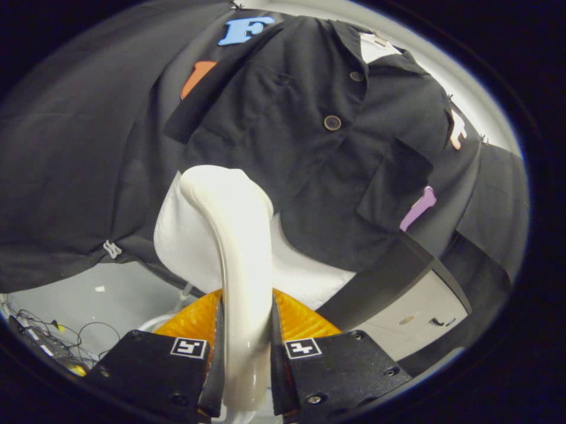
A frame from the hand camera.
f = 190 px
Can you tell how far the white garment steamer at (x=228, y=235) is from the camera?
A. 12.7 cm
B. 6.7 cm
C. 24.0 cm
A.
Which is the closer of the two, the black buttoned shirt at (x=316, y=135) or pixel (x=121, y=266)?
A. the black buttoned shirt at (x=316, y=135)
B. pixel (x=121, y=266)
A.
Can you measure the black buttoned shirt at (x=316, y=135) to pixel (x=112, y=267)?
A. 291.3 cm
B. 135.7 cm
B.
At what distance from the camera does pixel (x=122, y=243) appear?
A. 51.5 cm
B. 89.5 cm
B.
